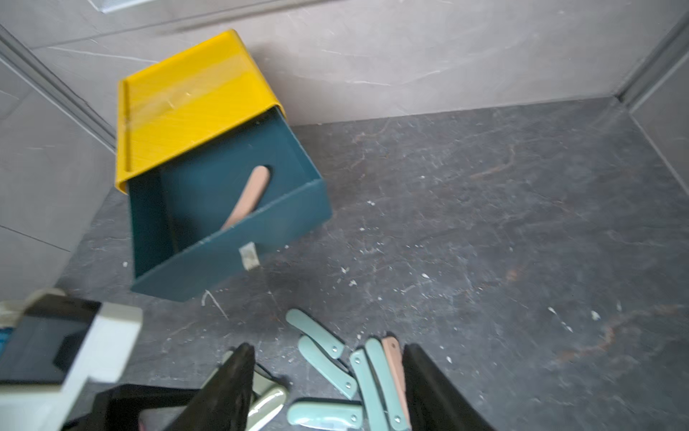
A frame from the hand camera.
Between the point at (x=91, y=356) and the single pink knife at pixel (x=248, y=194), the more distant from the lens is the single pink knife at pixel (x=248, y=194).
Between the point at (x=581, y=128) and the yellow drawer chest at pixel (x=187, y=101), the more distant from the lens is the point at (x=581, y=128).
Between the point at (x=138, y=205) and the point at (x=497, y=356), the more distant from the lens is the point at (x=497, y=356).
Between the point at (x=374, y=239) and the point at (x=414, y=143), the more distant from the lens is the point at (x=414, y=143).
